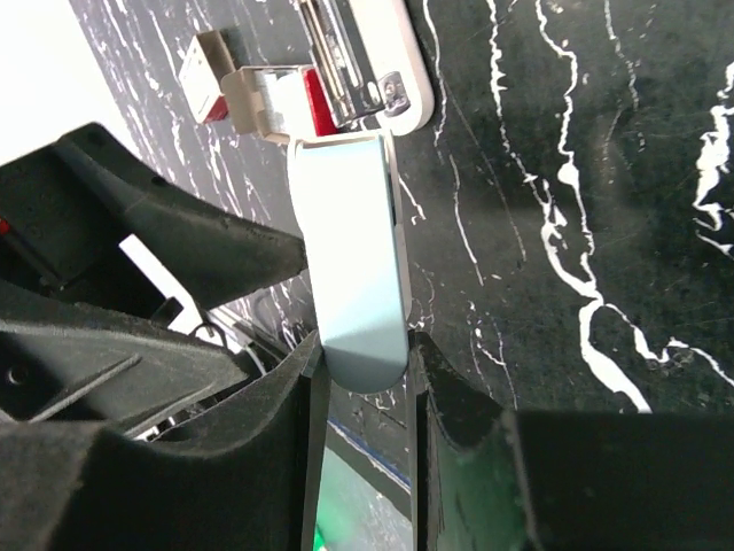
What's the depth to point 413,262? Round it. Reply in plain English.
Close to 9 inches.
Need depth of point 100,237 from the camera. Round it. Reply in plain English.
Looks like 9 inches.
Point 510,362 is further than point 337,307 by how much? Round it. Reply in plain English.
Point 510,362 is farther by 3 inches.
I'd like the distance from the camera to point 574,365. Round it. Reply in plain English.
I'd say 7 inches.
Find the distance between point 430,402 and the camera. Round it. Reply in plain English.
About 3 inches.
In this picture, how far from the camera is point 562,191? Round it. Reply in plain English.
Point 562,191 sits about 6 inches away.
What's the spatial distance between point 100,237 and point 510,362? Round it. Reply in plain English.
Around 7 inches, point to point.
